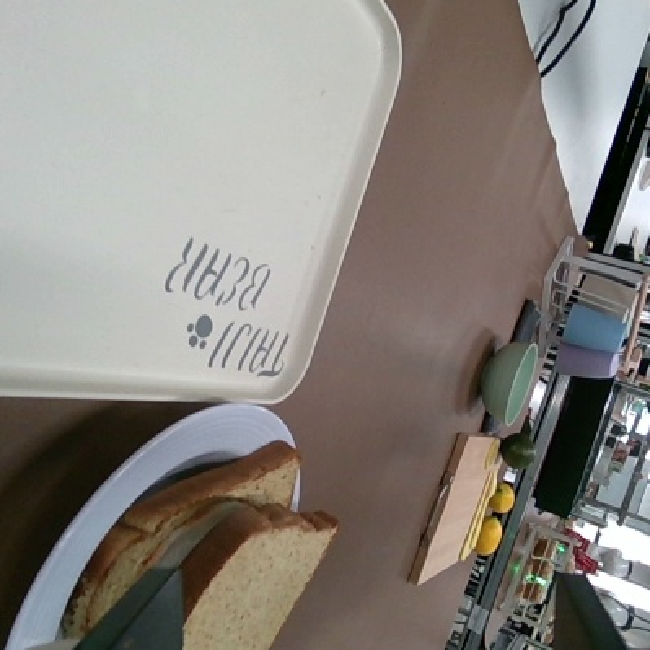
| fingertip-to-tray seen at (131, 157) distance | 22 centimeters. |
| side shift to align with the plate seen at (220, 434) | 9 centimeters left. |
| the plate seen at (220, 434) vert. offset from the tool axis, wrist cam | 1 centimeter up. |
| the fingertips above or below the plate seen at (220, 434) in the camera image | Below. |
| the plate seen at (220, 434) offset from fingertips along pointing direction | 18 centimeters. |
